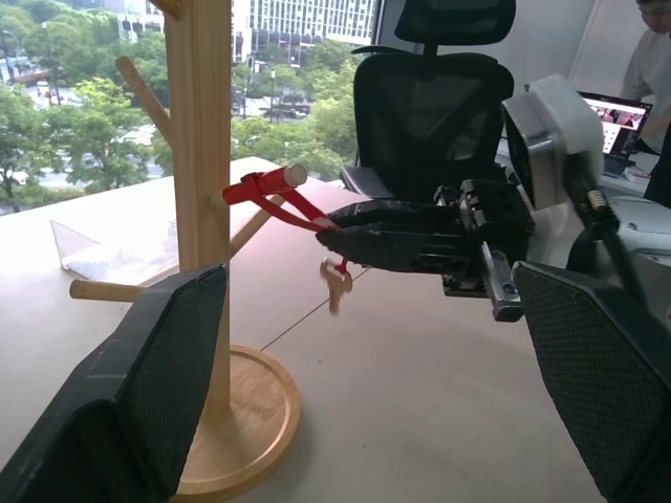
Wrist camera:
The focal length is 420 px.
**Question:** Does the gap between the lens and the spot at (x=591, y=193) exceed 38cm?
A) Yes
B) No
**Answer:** B)

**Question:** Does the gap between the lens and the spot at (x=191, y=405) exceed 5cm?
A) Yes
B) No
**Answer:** A)

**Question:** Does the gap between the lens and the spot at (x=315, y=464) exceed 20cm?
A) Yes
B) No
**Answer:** A)

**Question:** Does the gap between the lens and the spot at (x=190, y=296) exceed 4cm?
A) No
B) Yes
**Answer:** B)

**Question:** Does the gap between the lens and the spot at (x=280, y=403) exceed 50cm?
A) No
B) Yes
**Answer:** A)

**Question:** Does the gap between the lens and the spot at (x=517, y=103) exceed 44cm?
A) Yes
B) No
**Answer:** B)

